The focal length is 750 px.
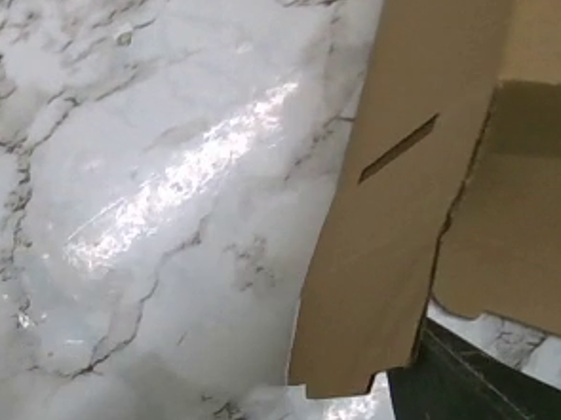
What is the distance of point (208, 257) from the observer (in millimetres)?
198

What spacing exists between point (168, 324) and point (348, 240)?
0.051m

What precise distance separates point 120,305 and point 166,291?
0.041ft

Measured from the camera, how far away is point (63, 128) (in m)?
0.195

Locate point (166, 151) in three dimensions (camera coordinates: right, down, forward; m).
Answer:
(-0.031, -0.016, 0.203)

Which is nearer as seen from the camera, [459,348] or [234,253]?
[459,348]

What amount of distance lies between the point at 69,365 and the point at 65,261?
0.026m

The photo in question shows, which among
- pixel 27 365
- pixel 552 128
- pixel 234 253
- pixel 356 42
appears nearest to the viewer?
pixel 552 128

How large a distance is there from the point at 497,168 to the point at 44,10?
0.461ft

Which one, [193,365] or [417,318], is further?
[193,365]

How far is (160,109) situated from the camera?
20.5cm

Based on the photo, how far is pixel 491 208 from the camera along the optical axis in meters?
0.228

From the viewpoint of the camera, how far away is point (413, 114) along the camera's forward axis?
177 millimetres

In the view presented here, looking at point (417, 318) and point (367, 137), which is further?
point (367, 137)

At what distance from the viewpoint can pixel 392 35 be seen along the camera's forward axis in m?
0.209

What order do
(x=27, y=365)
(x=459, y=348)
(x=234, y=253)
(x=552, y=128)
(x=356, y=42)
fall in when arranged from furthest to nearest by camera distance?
1. (x=356, y=42)
2. (x=234, y=253)
3. (x=27, y=365)
4. (x=552, y=128)
5. (x=459, y=348)

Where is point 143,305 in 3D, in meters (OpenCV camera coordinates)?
(-0.035, 0.025, 0.189)

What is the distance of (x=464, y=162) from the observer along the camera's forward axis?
0.472 ft

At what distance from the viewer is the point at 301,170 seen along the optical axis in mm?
214

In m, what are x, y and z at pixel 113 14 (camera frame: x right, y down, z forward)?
(-0.047, -0.055, 0.209)

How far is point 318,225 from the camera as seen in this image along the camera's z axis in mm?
211

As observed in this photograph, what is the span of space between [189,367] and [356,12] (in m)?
0.120

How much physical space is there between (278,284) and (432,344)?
0.082 meters
